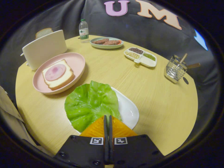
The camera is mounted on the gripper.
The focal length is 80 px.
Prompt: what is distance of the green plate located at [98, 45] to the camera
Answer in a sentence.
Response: I'd say 34cm.

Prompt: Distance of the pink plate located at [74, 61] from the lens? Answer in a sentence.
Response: It's 27cm away.

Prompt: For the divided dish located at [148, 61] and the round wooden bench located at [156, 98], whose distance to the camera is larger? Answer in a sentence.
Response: The divided dish is further.

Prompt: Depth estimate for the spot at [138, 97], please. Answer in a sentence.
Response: It's about 21cm away.

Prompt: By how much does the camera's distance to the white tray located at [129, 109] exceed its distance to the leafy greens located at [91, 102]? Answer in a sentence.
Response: The white tray located at [129, 109] sits 2cm further back.

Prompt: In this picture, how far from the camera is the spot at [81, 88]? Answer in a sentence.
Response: It's 16cm away.

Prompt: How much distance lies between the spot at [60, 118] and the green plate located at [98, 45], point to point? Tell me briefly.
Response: About 39cm apart.

